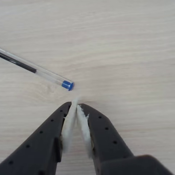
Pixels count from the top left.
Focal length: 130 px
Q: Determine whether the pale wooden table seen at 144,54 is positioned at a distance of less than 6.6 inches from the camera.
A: yes
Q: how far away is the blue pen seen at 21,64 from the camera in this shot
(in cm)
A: 12.5 centimeters
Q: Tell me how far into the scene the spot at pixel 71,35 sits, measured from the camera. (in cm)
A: 12.9 centimeters
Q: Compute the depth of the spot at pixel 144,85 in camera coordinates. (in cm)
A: 12.4 centimeters
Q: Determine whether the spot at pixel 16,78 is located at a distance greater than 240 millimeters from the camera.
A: no
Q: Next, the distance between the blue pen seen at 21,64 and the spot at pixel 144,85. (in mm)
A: 122 millimeters
